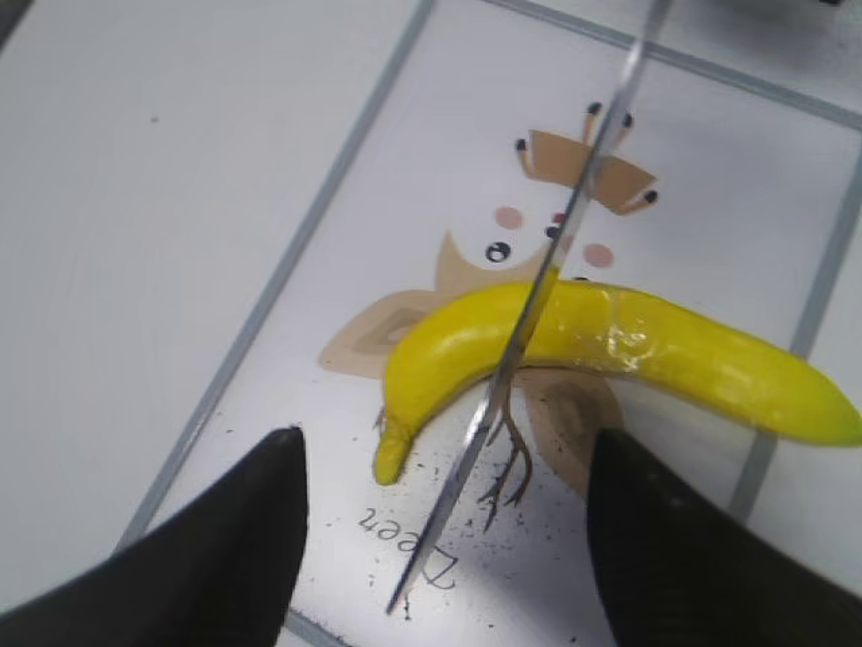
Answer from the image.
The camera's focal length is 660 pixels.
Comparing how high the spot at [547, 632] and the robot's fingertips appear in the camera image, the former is lower.
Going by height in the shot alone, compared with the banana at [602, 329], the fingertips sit lower.
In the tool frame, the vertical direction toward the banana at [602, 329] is down.
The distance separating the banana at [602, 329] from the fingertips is 14.6cm.
